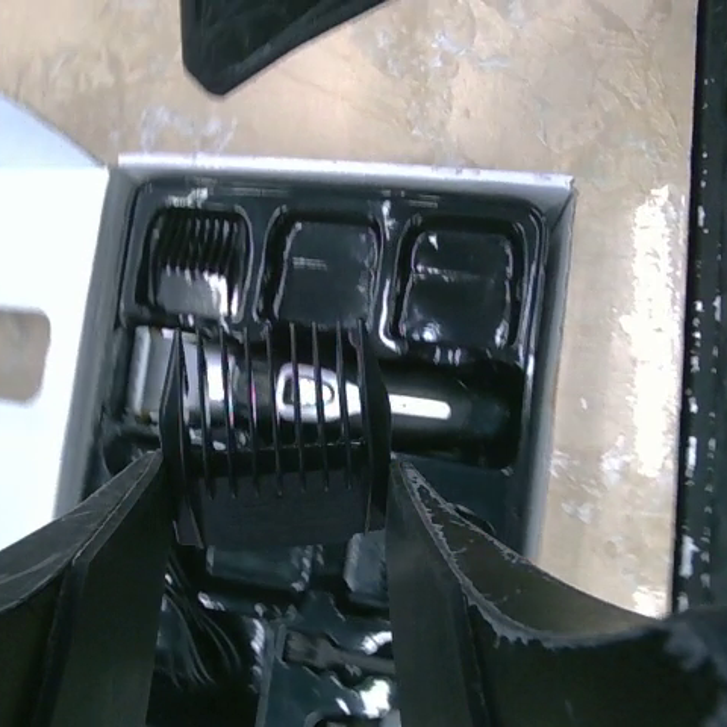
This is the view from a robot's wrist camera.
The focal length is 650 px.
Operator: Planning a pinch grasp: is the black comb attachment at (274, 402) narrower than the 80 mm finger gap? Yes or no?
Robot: yes
